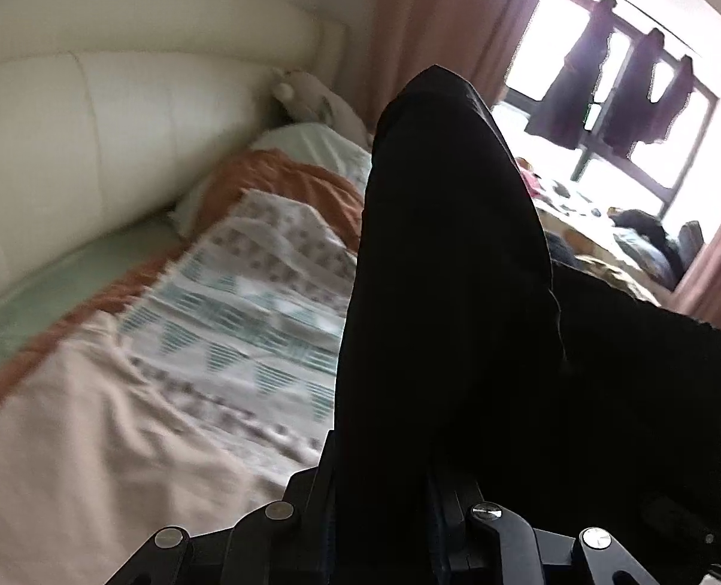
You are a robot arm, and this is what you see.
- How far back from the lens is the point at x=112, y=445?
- 28.9 centimetres
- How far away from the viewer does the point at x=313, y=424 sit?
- 44.9 centimetres
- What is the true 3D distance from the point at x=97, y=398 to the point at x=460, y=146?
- 42.3 centimetres
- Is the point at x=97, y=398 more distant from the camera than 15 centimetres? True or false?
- True
